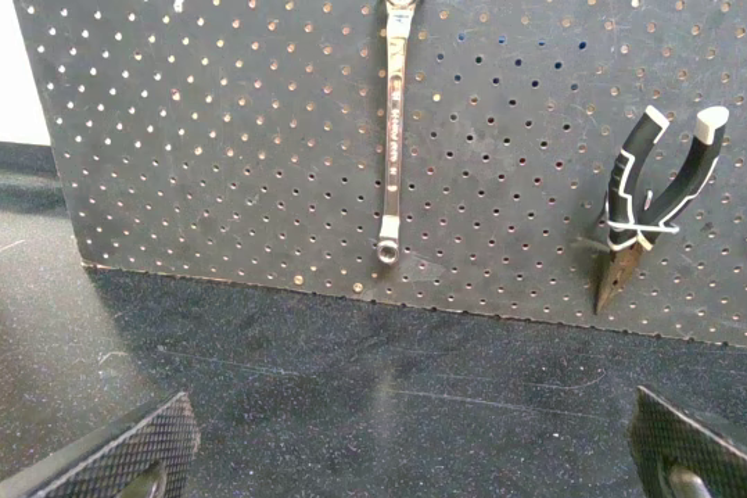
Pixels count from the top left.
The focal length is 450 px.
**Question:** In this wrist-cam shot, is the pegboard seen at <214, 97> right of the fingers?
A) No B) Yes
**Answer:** A) No

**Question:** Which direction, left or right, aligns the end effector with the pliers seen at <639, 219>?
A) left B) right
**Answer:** B) right

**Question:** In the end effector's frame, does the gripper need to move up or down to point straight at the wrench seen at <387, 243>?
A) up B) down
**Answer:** B) down

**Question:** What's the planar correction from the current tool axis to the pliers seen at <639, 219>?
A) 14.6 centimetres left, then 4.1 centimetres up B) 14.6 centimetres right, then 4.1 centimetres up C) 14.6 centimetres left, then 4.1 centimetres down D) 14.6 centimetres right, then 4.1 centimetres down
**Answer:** D) 14.6 centimetres right, then 4.1 centimetres down

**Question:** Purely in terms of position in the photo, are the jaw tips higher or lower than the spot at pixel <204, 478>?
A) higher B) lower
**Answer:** A) higher

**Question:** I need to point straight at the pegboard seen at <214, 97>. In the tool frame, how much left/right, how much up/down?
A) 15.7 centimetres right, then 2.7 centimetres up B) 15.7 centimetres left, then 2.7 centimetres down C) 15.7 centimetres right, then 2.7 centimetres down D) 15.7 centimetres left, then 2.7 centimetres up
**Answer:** D) 15.7 centimetres left, then 2.7 centimetres up

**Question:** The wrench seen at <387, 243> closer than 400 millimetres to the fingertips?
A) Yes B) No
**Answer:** A) Yes

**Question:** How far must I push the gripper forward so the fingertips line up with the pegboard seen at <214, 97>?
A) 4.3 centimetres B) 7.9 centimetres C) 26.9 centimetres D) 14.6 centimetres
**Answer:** C) 26.9 centimetres

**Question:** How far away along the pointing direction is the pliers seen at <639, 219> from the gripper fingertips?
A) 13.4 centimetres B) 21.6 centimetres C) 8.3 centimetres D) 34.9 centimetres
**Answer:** B) 21.6 centimetres

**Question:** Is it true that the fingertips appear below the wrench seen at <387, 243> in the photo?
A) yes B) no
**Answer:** A) yes

